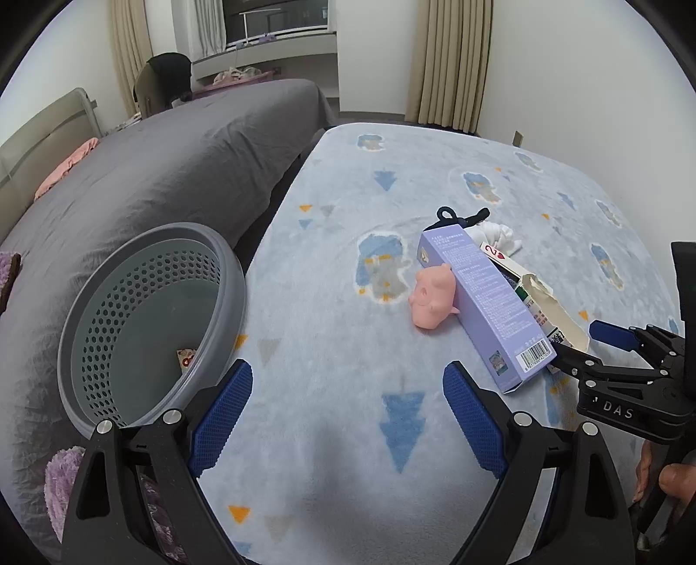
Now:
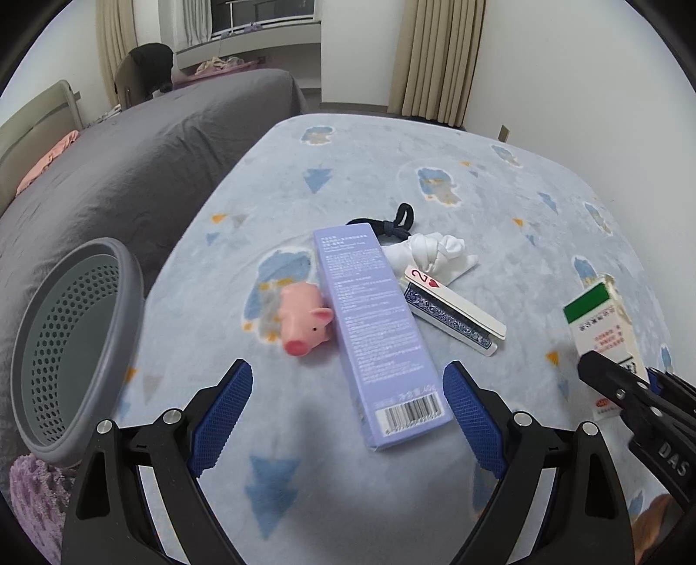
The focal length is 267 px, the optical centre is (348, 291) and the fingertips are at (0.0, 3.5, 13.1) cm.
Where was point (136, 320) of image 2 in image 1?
[242, 293]
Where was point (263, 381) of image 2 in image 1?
[384, 333]
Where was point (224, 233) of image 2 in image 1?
[317, 220]
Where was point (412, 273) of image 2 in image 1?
[485, 248]
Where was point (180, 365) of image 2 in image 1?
[300, 328]
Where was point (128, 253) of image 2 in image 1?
[218, 234]
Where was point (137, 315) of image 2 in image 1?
[242, 288]
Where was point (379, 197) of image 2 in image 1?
[440, 196]
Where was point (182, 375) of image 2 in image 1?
[303, 337]
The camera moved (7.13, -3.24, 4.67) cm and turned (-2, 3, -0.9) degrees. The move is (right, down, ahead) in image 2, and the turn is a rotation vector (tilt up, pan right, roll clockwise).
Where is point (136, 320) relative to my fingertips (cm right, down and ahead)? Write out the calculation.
In image 1: (242, 293)
Lens distortion: too large to triangulate
Depth ~ 16.7 cm
Right of the camera ~ -17.4 cm
Down from the camera ~ 2.5 cm
From the fingertips = (right, down, depth) - fingertips = (-17.4, 2.5, 16.7) - (0.0, 3.5, 13.1) = (-17.4, -1.0, 3.6) cm
Is that point where the fingertips would close? no
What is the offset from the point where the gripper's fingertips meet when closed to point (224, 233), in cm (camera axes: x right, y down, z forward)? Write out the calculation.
In image 1: (317, 220)
Lens distortion: too large to triangulate
Depth ~ 23.3 cm
Right of the camera ~ -11.9 cm
Down from the camera ~ -5.5 cm
From the fingertips = (right, down, depth) - fingertips = (-11.9, -5.5, 23.3) - (0.0, 3.5, 13.1) = (-11.9, -9.0, 10.2) cm
Is that point where the fingertips would close? no
